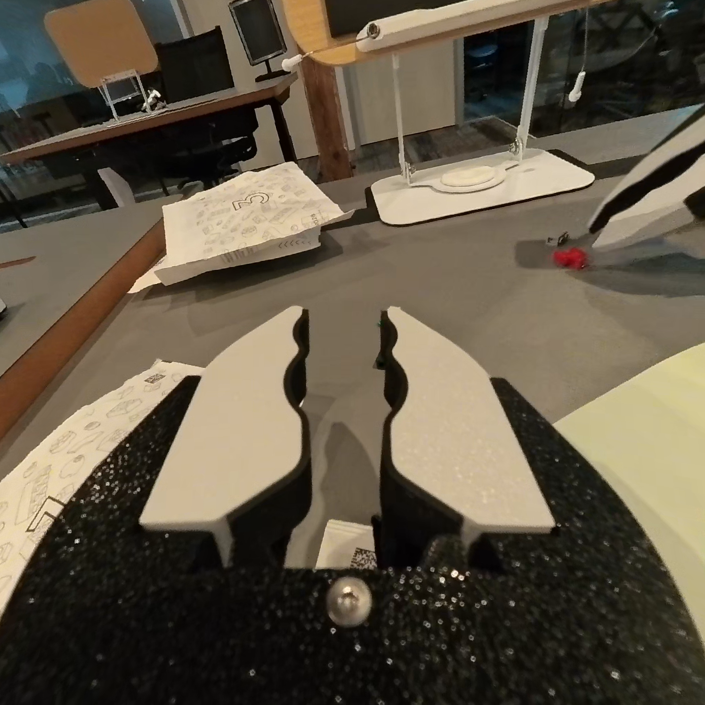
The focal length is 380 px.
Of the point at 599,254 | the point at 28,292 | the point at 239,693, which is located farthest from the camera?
the point at 28,292

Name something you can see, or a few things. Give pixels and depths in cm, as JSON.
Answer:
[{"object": "pale green instruction sheet", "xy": [676, 449], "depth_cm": 14.1}, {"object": "printed paper bag", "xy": [250, 223], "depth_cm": 36.5}]

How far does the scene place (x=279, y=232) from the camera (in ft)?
1.155

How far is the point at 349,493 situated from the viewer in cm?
18.4

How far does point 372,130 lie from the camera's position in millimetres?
3476

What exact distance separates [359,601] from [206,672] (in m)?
0.020

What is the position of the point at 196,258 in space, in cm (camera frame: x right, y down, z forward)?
(-15.2, -9.2, 36.1)

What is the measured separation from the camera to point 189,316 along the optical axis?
342 millimetres

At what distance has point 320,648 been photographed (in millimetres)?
47

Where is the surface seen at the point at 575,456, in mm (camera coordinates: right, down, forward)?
(44, 20, 76)

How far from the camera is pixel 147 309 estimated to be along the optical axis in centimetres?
36.6

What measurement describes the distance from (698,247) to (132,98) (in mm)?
2117

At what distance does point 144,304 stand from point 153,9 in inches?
155.83

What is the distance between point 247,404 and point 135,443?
2.3 cm

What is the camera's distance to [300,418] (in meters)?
0.083

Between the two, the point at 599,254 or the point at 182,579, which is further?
the point at 599,254

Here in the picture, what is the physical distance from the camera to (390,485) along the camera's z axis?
0.241ft

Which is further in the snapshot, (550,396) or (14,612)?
(550,396)
